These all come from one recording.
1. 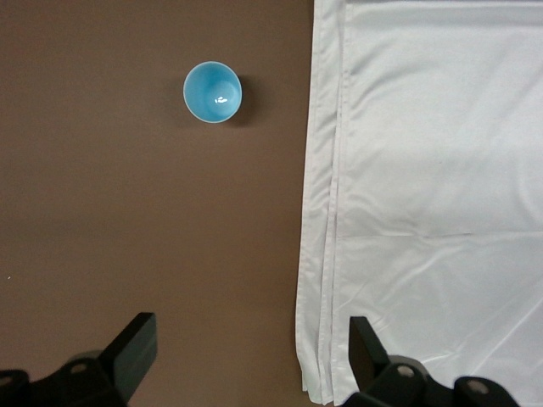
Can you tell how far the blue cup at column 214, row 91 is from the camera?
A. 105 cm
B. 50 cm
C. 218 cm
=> B.
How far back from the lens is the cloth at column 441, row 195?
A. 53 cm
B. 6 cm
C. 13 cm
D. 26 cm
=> A.
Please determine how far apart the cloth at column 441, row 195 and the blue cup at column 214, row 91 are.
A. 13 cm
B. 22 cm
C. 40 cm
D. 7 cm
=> C.
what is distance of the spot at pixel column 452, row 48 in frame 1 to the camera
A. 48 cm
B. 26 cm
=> A.
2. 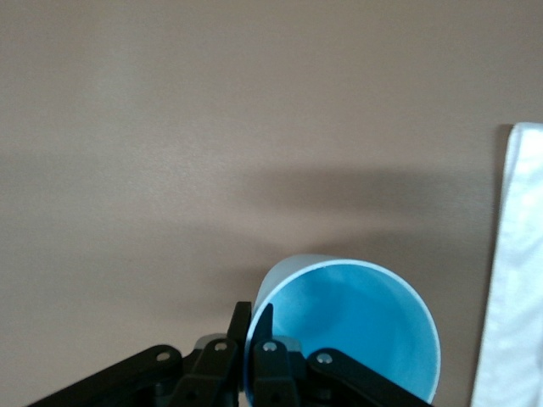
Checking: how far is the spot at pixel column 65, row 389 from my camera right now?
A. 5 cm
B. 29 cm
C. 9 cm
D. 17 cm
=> C.
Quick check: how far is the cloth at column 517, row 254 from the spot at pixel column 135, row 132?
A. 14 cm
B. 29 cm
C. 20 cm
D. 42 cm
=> B.
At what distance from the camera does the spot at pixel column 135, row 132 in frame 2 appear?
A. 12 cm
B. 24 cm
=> B.
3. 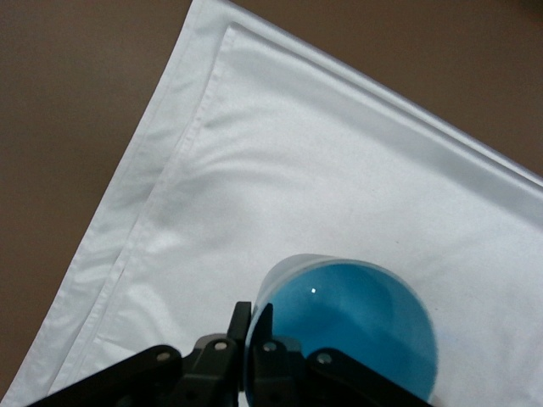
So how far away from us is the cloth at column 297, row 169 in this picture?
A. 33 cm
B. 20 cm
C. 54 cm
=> A.
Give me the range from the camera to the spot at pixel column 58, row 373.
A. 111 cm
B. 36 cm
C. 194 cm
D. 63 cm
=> B.
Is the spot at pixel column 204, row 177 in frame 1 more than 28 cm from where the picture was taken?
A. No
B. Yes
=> B.
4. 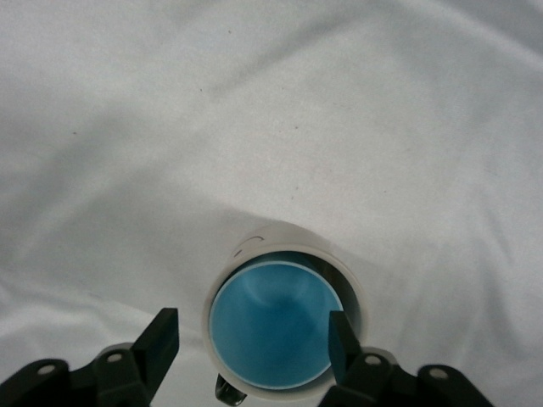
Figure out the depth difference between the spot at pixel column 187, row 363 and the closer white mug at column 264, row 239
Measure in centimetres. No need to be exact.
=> 5 cm.
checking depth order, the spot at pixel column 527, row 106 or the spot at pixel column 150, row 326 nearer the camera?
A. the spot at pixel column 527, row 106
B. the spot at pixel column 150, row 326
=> B.
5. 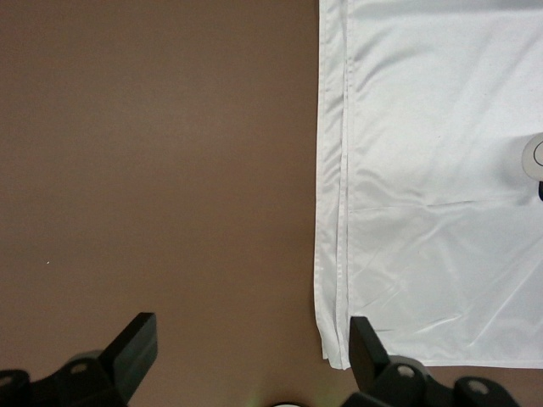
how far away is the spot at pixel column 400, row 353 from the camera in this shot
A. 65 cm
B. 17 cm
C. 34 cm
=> A.
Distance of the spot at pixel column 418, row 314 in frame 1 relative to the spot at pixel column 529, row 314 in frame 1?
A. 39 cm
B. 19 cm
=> B.
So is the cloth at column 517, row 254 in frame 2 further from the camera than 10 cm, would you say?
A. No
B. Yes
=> B.
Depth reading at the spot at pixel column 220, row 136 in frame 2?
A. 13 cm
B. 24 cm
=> B.
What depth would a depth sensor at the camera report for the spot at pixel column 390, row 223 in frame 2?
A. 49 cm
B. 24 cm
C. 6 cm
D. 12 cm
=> B.
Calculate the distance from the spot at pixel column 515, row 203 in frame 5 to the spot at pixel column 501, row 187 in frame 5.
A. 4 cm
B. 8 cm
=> A.
